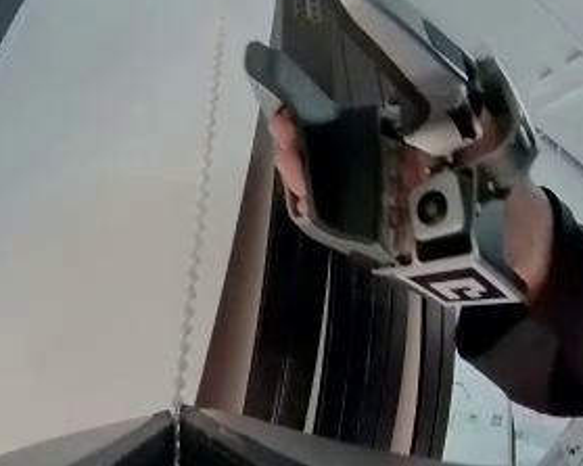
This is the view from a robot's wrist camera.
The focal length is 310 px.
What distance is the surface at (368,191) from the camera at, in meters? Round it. 0.19 meters
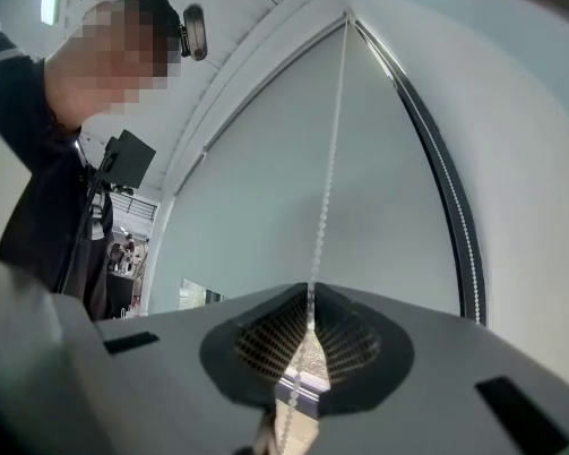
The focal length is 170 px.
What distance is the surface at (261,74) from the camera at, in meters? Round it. 0.88 meters
